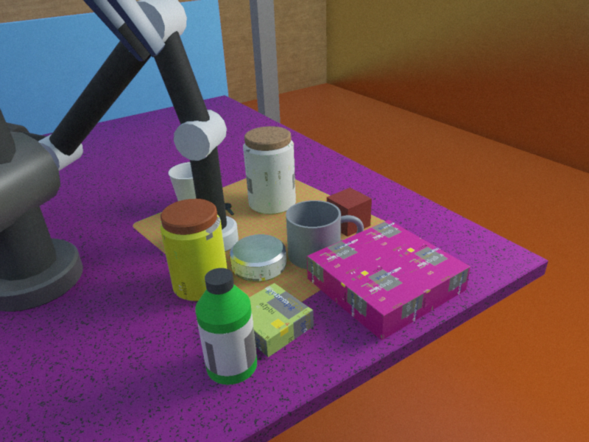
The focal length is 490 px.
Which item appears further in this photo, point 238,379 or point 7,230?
point 7,230

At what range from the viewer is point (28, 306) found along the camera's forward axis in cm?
68.5

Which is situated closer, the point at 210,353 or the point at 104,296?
the point at 210,353

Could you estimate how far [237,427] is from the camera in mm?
515

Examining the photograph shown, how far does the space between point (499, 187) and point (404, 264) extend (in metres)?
2.327

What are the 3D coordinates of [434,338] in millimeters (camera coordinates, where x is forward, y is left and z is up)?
(646, -187, -156)

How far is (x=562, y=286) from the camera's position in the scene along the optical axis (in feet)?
6.577

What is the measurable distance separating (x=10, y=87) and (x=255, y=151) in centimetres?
78.0

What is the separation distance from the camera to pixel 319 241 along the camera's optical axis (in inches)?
28.31

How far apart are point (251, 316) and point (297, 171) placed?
54.8cm

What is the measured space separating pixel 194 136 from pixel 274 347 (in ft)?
1.027

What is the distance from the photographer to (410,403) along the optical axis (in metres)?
1.546

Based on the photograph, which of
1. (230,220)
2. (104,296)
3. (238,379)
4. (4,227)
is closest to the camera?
(238,379)

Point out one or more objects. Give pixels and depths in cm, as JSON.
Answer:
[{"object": "jar", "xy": [269, 169], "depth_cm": 83.9}, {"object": "mug", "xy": [314, 236], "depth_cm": 71.4}, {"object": "bottle", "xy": [226, 329], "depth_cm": 52.0}, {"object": "block", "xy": [352, 207], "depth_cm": 79.6}]

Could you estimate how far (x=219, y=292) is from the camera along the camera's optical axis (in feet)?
1.682

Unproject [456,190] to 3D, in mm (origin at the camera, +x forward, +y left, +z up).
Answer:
(2746, -919, 173)

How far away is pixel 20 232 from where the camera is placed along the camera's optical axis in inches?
26.20

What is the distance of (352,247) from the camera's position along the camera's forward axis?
0.716m
